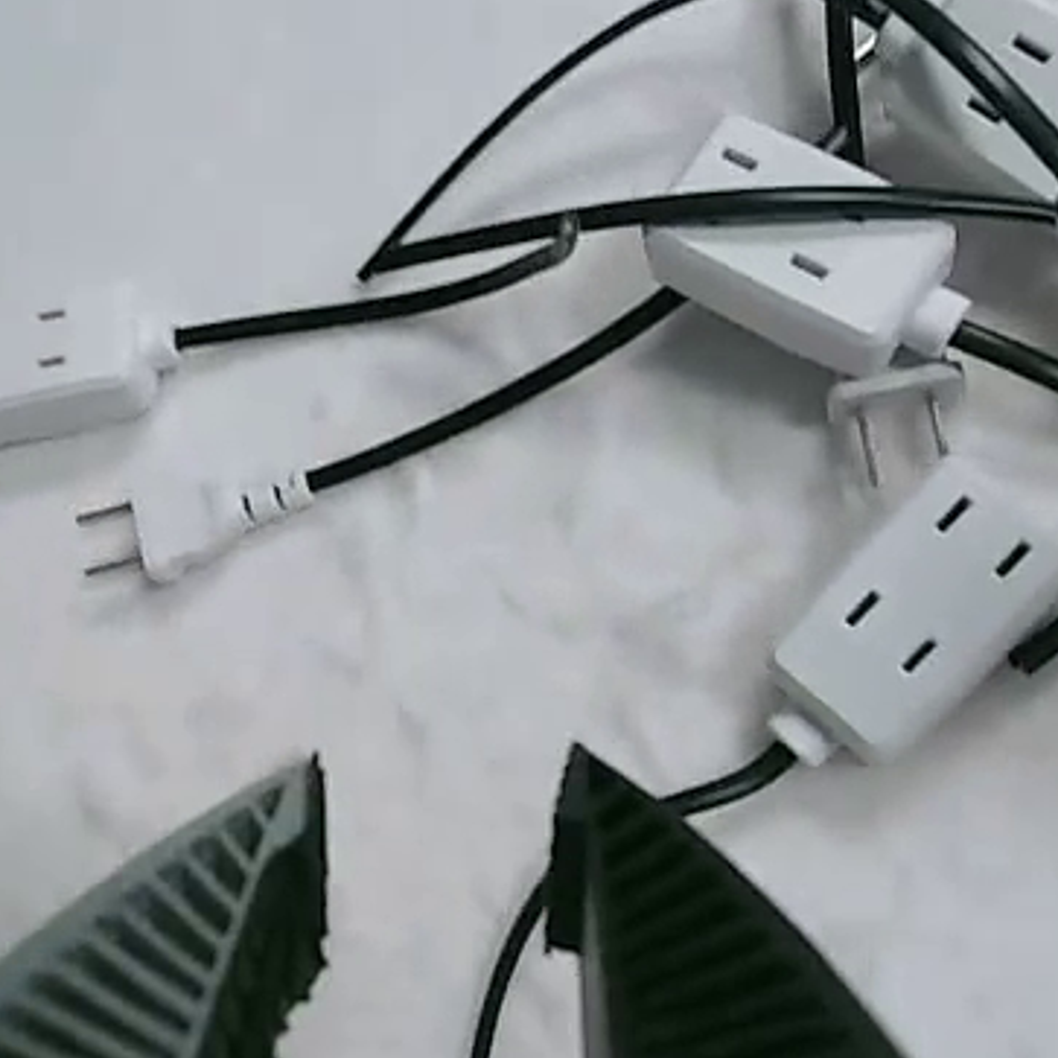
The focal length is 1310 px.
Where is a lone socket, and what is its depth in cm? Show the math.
Position in the image: (56, 368)
Opposite edges: (39, 311), (69, 432)
Apparent size = √((69 − 39)² + (432 − 311)²) = 125 px
Physical size ≈ 2.8 cm
Depth = focal length × physical size ÷ apparent size = 1310 × 2.8 ÷ 125 = 29.3 cm
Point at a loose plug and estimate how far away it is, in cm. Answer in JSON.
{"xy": [173, 529], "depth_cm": 28.5}
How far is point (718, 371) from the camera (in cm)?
26.1
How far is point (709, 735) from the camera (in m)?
0.243
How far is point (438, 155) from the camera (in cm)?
29.8
